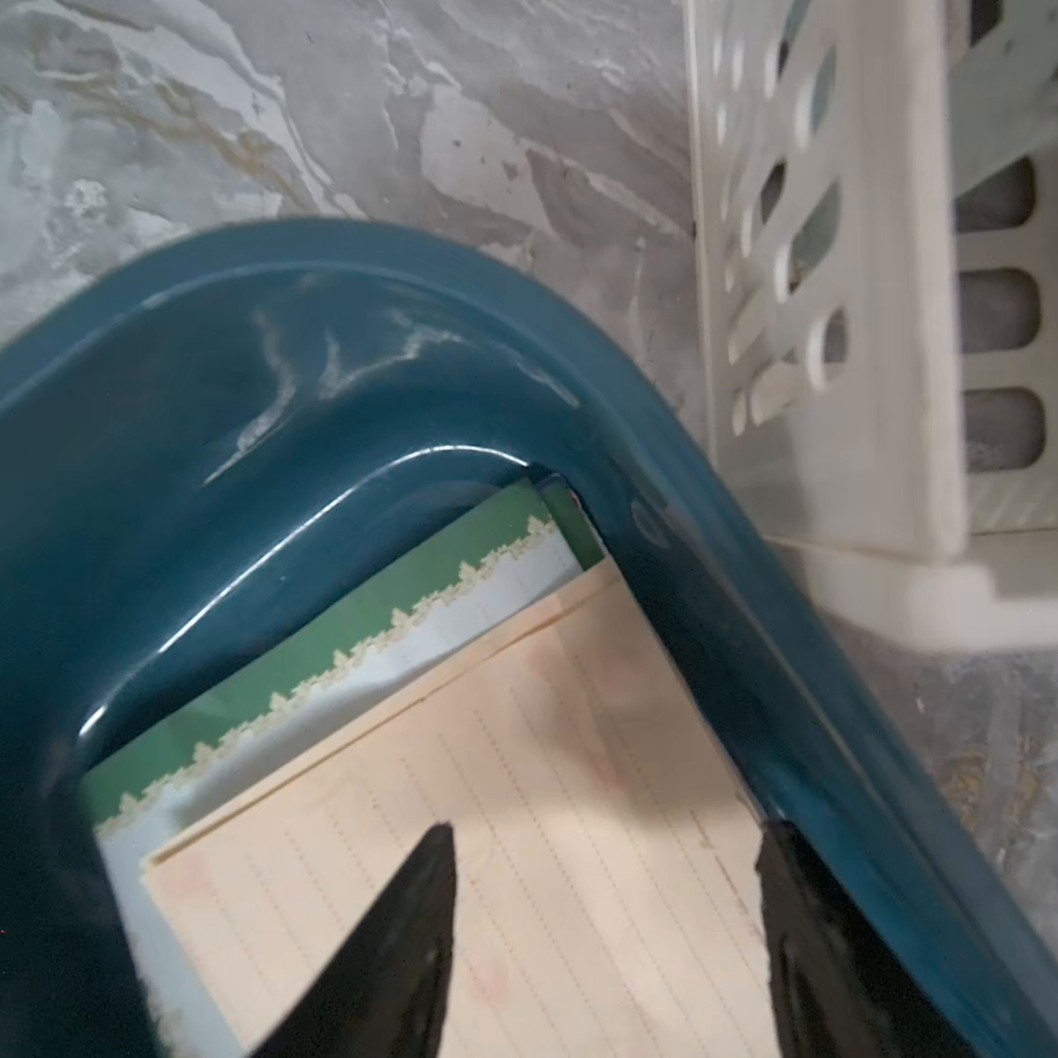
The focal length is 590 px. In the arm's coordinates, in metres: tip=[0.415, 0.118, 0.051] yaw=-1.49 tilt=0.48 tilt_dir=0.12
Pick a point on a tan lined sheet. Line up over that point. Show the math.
Tan lined sheet: pixel (547, 743)
Spot straight below the gripper: (621, 798)
Error right in the image ≈ -0.015 m
Error up in the image ≈ 0.009 m
Image right, in the arm's axes = (cos(yaw), sin(yaw)) = (cos(-1.49), sin(-1.49)) = (0.081, -0.997)
Image up, in the arm's axes = (-sin(yaw), cos(yaw)) = (0.997, 0.081)
Move = error right * image right + error up * image up = -0.015 * (0.081, -0.997) + 0.009 * (0.997, 0.081) = (0.008, 0.016) m
New position = tip + move = (0.415, 0.118) + (0.008, 0.016) = (0.423, 0.134) m
Length of the move = sqrt(0.008^2 + 0.016^2) = 0.018 m
Lined up before moving (within 0.02 m)? 0.018 < 0.02, so yes
